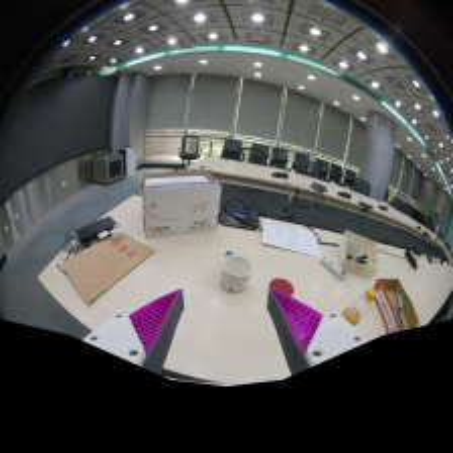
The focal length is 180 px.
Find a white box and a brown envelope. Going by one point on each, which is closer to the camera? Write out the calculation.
White box: at (180, 203), depth: about 66.4 cm
Brown envelope: at (110, 263), depth: about 52.0 cm
Compare the depths: 52.0 < 66.4
Closer: brown envelope
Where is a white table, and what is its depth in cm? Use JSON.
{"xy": [213, 324], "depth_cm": 41.3}
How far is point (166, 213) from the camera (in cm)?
66.3
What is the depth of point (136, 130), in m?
3.806
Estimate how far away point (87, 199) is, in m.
2.587
